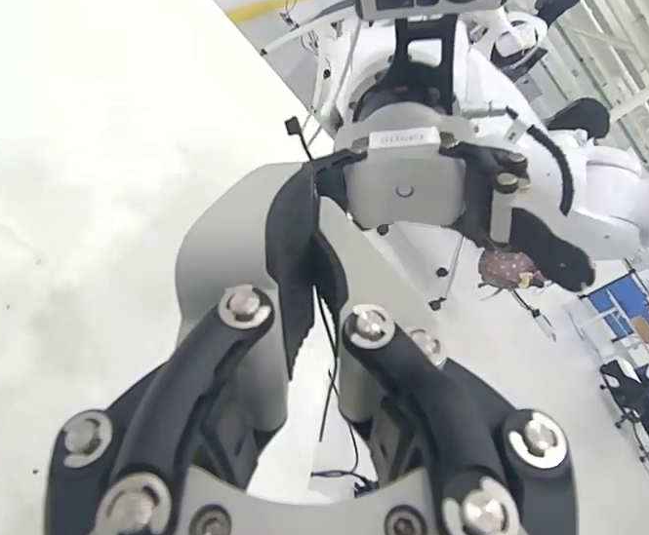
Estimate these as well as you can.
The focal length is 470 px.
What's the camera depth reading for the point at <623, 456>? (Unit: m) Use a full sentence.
The point at <623, 456> appears at a camera distance of 4.01 meters.
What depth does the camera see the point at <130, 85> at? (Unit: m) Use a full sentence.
The photo places the point at <130, 85> at a depth of 0.39 meters.
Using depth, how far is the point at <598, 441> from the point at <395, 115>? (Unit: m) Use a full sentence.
The distance from the point at <598, 441> to the point at <395, 115> is 4.35 meters.
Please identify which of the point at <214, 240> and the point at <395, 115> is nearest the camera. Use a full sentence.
Of the point at <214, 240> and the point at <395, 115>, the lower depth value goes to the point at <214, 240>.
